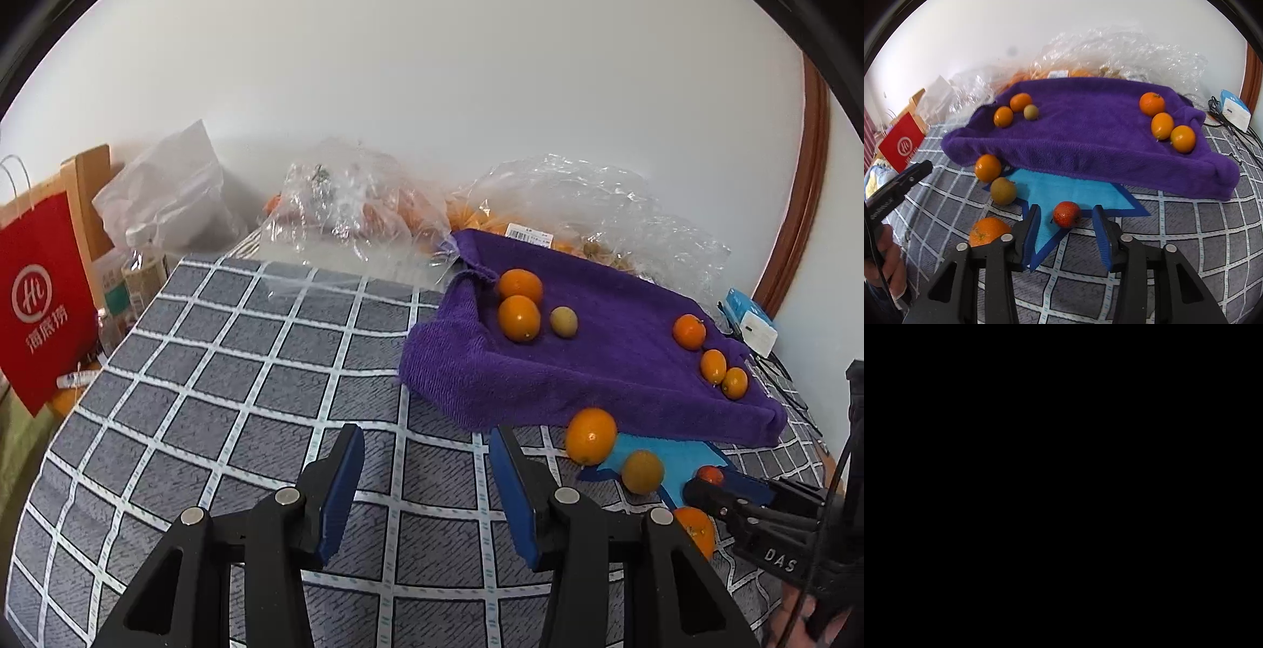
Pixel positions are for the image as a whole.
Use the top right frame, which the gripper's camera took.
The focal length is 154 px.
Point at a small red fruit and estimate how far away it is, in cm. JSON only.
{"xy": [1066, 215], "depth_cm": 11.1}
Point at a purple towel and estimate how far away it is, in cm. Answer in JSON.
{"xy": [1088, 140], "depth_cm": 18.3}
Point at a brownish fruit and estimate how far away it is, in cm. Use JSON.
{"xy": [1003, 191], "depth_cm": 13.3}
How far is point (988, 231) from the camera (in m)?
0.10
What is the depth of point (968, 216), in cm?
13.6
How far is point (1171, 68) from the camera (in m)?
0.24
